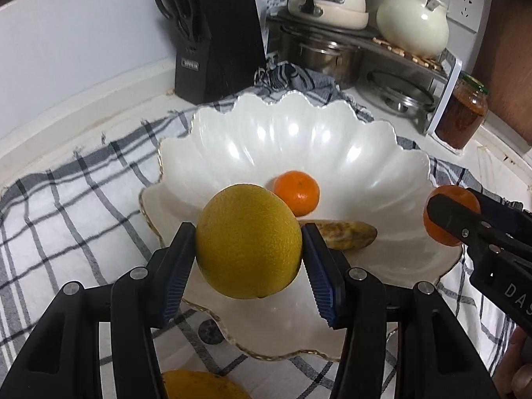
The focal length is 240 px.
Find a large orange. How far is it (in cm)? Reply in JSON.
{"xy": [297, 189], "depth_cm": 21.7}
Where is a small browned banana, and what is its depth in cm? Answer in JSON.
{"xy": [343, 235], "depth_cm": 19.1}
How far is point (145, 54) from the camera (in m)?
0.363
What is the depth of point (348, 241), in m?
0.190
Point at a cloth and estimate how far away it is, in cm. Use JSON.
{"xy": [66, 222], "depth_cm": 21.2}
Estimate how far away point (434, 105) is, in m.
0.368
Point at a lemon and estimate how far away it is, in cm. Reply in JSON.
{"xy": [247, 231], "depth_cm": 10.0}
